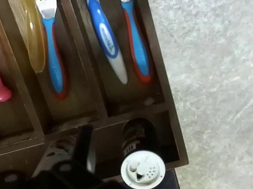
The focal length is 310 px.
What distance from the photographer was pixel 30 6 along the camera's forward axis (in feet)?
0.99

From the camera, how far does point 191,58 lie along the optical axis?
3.316ft

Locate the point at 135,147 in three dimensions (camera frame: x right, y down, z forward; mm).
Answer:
(8, 50, 281)

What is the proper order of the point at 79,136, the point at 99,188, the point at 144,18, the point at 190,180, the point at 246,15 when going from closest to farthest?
1. the point at 99,188
2. the point at 79,136
3. the point at 144,18
4. the point at 246,15
5. the point at 190,180

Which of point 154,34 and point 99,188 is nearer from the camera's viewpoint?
point 99,188

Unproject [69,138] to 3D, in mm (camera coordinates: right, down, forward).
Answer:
(-64, 50, 340)

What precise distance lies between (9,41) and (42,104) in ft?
0.26

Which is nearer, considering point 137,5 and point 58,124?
point 137,5

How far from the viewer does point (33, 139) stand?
12.83 inches

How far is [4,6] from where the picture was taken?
30.1 cm

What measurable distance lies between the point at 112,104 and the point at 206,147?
820 mm

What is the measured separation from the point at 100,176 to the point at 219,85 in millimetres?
769

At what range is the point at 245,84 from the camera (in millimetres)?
1024

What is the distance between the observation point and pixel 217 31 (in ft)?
3.25

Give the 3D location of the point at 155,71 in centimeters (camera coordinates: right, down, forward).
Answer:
(3.0, -2.4, 32.6)

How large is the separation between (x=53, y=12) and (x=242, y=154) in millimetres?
969

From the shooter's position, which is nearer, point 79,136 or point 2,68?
point 79,136

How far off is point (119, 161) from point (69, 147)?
0.07m

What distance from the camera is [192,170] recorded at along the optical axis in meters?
1.11

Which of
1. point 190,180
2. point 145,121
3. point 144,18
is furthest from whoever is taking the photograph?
point 190,180

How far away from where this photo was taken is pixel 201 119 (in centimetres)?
105.8

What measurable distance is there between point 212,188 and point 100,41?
97.9 cm

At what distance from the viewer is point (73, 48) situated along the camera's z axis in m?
0.32
